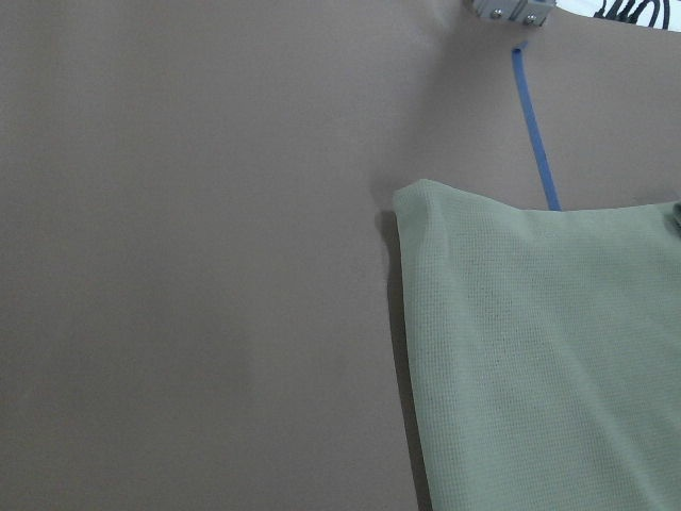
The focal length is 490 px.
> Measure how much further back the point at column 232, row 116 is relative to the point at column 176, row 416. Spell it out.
eight centimetres
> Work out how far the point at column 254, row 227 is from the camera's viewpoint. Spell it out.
thirty centimetres
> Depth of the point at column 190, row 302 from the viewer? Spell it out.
twenty-seven centimetres
